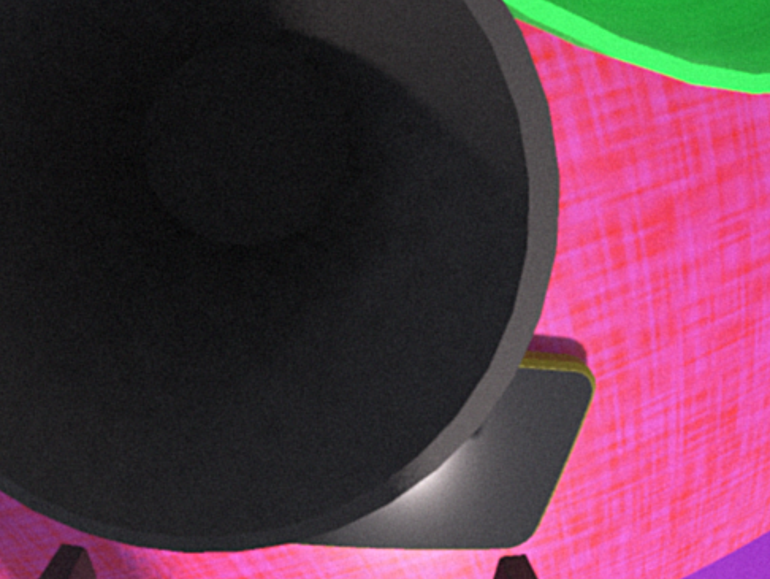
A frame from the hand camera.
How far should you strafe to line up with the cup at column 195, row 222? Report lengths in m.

I'd say 0.022m to the left.

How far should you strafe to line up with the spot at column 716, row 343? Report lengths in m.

I'd say 0.137m to the right.

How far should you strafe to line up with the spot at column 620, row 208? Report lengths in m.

I'd say 0.088m to the right.

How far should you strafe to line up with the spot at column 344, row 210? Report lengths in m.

I'd say 0.013m to the right.

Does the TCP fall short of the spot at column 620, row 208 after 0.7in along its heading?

yes

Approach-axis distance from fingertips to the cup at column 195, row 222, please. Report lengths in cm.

Approx. 3.4cm.

